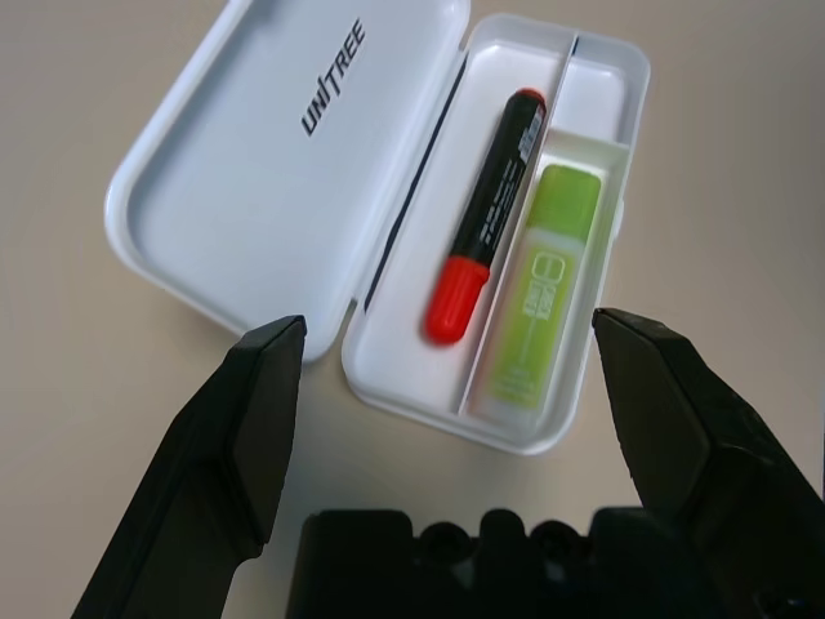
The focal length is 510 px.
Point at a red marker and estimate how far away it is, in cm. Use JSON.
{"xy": [465, 274], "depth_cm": 19.4}
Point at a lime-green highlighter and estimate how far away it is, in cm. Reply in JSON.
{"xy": [531, 315], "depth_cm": 19.0}
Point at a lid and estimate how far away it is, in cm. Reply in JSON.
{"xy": [253, 200], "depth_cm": 15.6}
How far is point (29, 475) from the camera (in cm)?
17.4
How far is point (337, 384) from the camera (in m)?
0.188
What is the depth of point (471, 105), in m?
0.238
